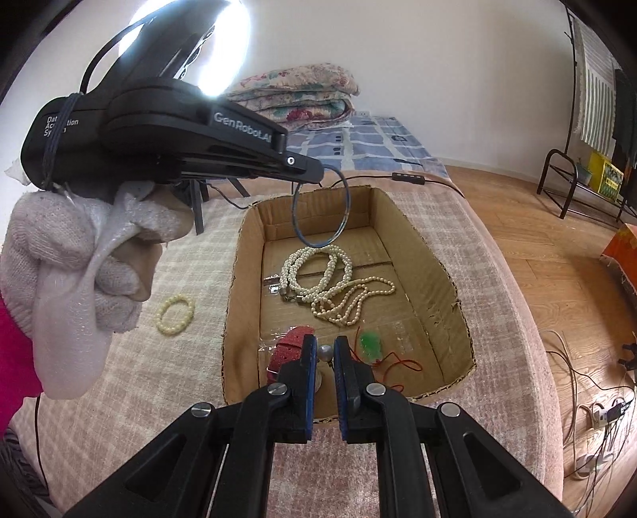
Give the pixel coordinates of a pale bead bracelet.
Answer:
(175, 313)

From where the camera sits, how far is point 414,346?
0.199 m

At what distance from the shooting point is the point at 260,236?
0.316 metres

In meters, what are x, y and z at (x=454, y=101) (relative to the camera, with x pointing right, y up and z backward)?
(0.844, 1.111, -1.075)

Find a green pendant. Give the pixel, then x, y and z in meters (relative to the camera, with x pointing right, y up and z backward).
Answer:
(370, 343), at (0.043, -0.057, -0.202)

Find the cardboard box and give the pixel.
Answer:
(434, 255)

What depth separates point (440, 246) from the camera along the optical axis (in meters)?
0.297

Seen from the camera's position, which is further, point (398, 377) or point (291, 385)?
point (398, 377)

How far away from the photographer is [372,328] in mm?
219

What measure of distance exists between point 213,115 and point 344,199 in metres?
0.260

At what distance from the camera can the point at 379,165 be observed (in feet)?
1.831

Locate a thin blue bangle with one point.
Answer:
(321, 207)

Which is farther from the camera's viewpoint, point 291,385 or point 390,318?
point 390,318

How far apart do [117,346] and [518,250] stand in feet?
4.011

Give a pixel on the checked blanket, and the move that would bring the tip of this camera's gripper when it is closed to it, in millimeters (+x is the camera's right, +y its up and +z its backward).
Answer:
(167, 399), offset (-151, -83, -54)

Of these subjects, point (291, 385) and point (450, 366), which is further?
point (450, 366)

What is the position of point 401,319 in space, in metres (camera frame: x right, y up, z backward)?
(0.076, -0.040, -0.220)

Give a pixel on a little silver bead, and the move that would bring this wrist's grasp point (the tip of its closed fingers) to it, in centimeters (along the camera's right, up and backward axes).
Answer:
(325, 352), offset (0.1, -1.0, -1.7)

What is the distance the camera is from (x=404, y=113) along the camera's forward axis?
48.20 inches

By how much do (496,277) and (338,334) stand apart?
0.200 meters

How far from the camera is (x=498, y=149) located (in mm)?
1217

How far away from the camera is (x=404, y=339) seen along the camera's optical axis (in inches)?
8.06

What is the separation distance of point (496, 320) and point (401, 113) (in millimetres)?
1516
